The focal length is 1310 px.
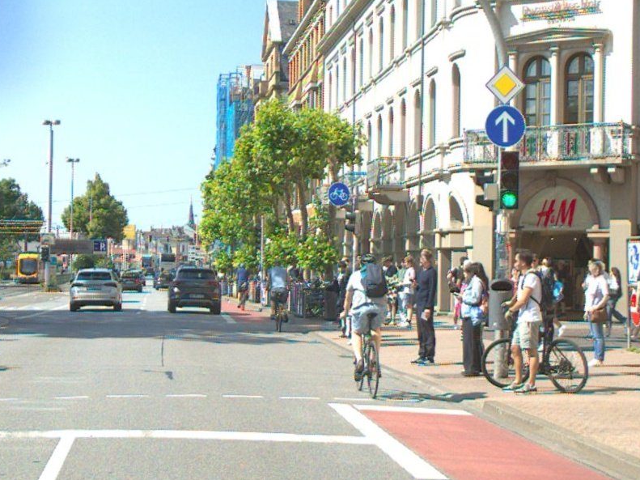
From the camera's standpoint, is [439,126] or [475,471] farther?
[439,126]

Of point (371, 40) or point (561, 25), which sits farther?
point (371, 40)

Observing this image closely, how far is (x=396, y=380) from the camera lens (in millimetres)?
18915

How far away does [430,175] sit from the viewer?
4498 centimetres

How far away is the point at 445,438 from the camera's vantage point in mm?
12425

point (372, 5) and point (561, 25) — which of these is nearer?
point (561, 25)

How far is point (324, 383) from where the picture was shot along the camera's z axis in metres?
17.6

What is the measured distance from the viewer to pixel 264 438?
38.1ft

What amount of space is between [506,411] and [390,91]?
127 ft

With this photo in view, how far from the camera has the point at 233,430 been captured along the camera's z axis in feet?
39.5

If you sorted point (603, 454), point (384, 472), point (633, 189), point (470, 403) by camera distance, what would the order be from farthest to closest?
point (633, 189) > point (470, 403) > point (603, 454) > point (384, 472)

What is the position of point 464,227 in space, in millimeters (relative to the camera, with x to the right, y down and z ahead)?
(4415, -365, 40860)

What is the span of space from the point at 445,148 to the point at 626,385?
26.2m

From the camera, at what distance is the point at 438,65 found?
43801mm

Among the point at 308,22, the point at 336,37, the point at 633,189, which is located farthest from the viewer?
the point at 308,22

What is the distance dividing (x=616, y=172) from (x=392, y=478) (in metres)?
28.9

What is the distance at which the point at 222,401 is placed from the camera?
14.4m

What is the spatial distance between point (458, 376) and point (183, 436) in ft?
27.4

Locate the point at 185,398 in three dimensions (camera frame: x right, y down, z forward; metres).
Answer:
(-1.50, 1.70, 14.59)

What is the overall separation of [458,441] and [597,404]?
320 centimetres

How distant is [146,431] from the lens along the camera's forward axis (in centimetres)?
1164

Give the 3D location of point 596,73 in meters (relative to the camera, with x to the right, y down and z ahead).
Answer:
(7.91, -4.55, 38.59)

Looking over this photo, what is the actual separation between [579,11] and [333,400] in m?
26.2
